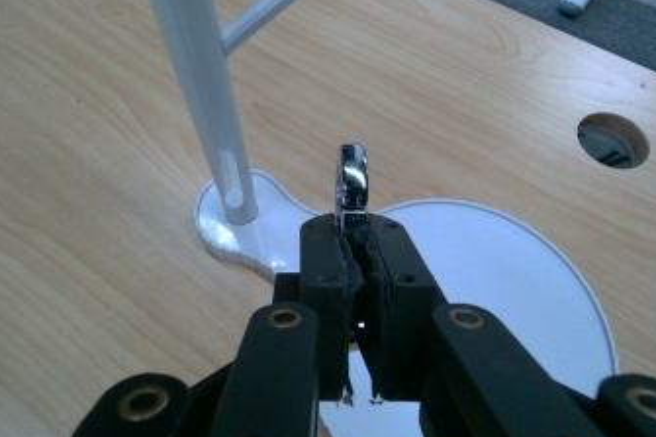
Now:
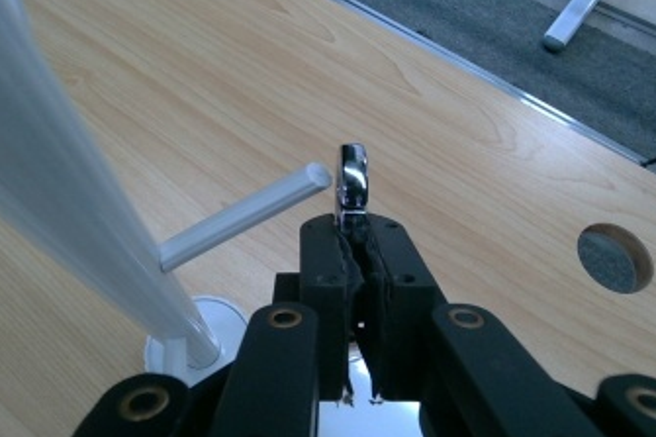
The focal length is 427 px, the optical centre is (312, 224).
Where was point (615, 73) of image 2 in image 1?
[635, 35]
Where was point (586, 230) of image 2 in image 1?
[585, 119]
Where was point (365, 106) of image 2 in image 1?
[379, 23]
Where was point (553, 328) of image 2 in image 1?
[554, 197]
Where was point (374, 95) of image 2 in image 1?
[387, 14]
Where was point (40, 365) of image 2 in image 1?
[105, 230]
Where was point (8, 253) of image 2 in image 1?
[73, 147]
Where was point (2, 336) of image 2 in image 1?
[73, 209]
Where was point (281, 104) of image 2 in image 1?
[302, 24]
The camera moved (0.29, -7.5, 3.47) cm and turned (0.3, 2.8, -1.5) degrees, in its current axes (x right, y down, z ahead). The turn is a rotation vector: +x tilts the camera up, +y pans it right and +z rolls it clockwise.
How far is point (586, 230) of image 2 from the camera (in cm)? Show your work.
In image 1: (585, 119)
Lens distortion: small
Without the rotation = (585, 119) rotated by (-0.3, -2.8, 1.5) degrees = (559, 131)
Shift in y = 131 - 230 = -99 px
Pixels from centre = 131 - 224 = -93 px
Depth = (focal length × move down - pixels from centre × move ahead) / shift = (427 × (-7.5) - (-93) × 3.47) / (-99) = (-3202.5 - (-322.71)) / (-99) = -2879.79 / (-99) = 29.1 cm
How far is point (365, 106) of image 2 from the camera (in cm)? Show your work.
In image 1: (379, 23)
Lens distortion: small
Without the rotation = (379, 23) rotated by (-0.3, -2.8, 1.5) degrees = (363, 29)
Shift in y = 29 - 106 = -77 px
Pixels from centre = 29 - 224 = -195 px
Depth = (focal length × move down - pixels from centre × move ahead) / shift = (427 × (-7.5) - (-195) × 3.47) / (-77) = (-3202.5 - (-676.65)) / (-77) = -2525.85 / (-77) = 32.8 cm
